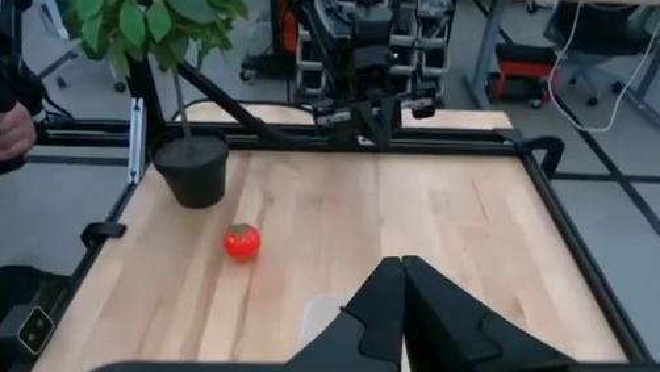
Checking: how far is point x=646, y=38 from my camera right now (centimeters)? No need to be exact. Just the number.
260

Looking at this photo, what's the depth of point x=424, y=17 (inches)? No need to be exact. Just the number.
86

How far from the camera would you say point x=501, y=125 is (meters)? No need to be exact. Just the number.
0.92

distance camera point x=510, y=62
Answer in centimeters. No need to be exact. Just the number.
259

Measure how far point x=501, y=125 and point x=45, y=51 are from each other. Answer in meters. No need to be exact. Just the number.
3.14

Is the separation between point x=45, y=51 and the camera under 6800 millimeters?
Yes.

